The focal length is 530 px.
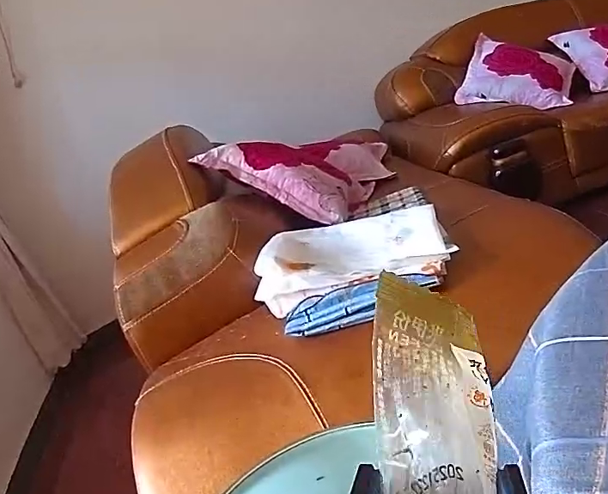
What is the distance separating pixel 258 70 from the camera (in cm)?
258.7

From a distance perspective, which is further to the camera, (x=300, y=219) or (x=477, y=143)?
(x=477, y=143)

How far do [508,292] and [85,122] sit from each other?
231.1 centimetres

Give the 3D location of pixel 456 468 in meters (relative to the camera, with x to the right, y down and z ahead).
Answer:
(0.034, 0.051, 0.112)

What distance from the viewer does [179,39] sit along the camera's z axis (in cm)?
248.4

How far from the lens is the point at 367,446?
14.12 inches

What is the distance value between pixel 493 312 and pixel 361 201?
0.921m

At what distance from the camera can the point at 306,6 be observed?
253.4 centimetres

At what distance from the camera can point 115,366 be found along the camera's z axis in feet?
8.147

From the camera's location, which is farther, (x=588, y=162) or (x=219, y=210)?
(x=588, y=162)

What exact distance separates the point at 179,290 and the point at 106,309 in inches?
66.38

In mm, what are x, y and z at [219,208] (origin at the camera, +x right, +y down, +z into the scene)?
(-219, -102, 1354)

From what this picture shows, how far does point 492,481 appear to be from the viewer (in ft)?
0.354

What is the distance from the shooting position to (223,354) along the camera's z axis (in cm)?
106.2

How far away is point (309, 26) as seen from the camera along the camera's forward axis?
8.411 ft

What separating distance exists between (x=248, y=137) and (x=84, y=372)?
1.452m

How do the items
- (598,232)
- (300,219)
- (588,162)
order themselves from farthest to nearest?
1. (588,162)
2. (598,232)
3. (300,219)
